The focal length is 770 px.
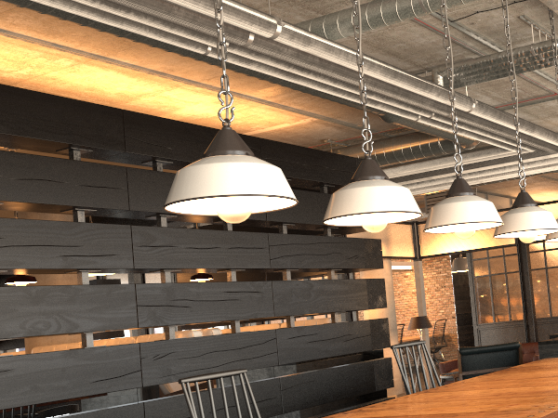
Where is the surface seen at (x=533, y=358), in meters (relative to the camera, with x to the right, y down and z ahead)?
(3.28, 2.01, 10.04)

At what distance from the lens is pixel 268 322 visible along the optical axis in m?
16.3

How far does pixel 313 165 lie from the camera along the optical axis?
7168mm

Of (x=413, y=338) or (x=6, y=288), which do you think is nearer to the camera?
(x=6, y=288)

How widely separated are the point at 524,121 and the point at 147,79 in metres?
2.92

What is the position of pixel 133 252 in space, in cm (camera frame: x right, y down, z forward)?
(-89, 29, 571)

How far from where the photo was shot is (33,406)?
5129 millimetres

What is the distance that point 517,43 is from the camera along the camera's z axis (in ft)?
18.1

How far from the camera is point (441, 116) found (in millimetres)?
6159

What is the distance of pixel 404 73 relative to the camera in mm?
5159

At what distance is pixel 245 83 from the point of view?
21.3 ft

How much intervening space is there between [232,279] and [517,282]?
7.51m

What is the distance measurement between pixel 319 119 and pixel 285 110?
1.61 ft

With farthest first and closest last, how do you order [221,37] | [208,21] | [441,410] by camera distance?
[208,21] → [441,410] → [221,37]

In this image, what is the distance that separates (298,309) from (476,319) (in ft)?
23.6

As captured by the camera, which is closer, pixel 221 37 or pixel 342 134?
pixel 221 37

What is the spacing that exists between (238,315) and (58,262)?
1.40 meters

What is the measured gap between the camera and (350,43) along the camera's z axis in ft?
18.3

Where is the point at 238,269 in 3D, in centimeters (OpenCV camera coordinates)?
(-29, 47, 644)

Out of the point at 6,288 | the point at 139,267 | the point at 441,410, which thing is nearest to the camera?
the point at 441,410

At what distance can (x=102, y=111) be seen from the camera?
5736mm

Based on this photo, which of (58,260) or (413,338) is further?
(413,338)

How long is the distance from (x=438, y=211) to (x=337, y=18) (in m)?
1.73
